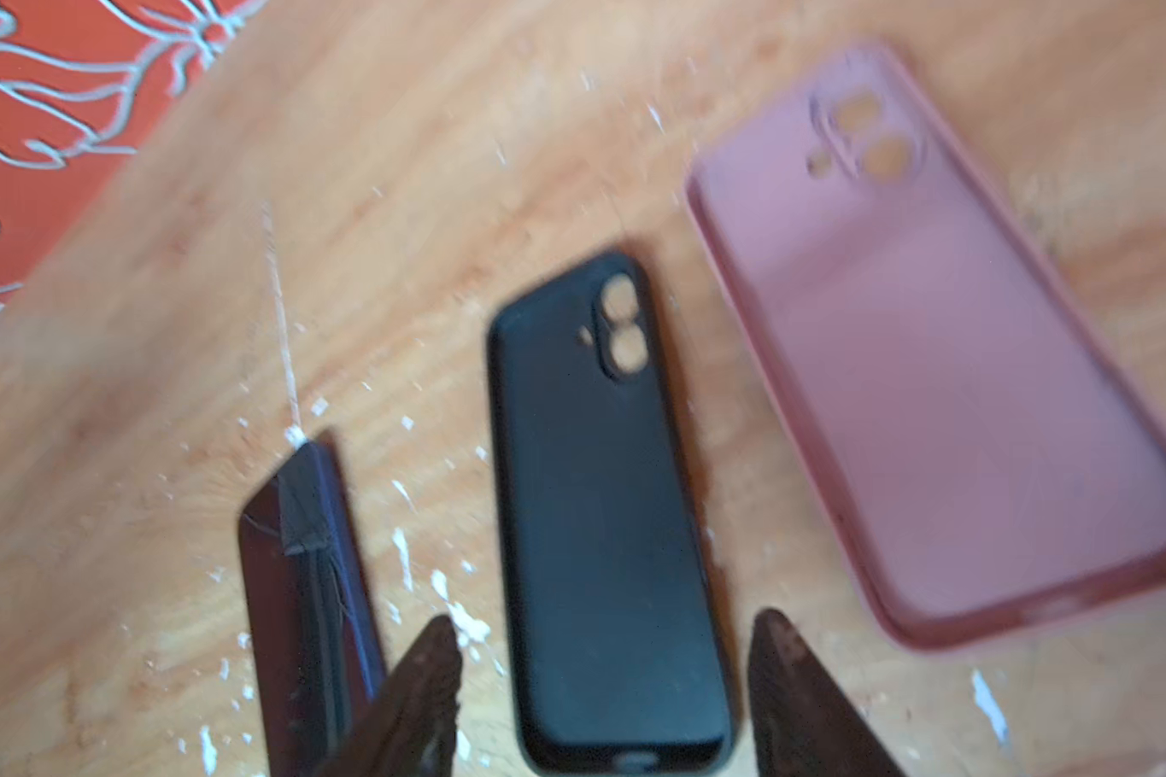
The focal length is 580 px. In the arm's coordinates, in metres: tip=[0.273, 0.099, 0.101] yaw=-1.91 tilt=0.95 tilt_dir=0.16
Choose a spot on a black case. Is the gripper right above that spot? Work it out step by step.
Black case: pixel (606, 519)
Spot straight below the gripper: (769, 590)
Gap right in the picture: about -0.052 m
Gap up in the picture: about 0.018 m
Picture right, in the arm's axes = (cos(yaw), sin(yaw)) = (cos(-1.91), sin(-1.91)) = (-0.333, -0.943)
Picture up, in the arm's axes = (-sin(yaw), cos(yaw)) = (0.943, -0.333)
Move = gap right * picture right + gap up * picture up = -0.052 * (-0.333, -0.943) + 0.018 * (0.943, -0.333) = (0.034, 0.043) m
Goal = tip + move = (0.273, 0.099) + (0.034, 0.043) = (0.307, 0.142) m
Distance to move = sqrt(0.034^2 + 0.043^2) = 0.055 m
Lined up (within 0.02 m)? 0.055 >= 0.02, so no
